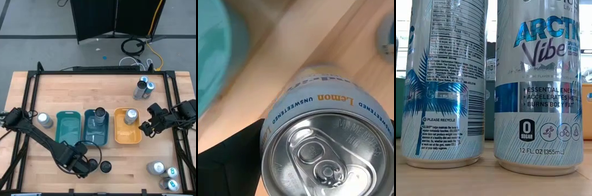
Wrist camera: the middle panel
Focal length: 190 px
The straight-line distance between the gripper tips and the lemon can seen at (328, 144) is 3.5cm.
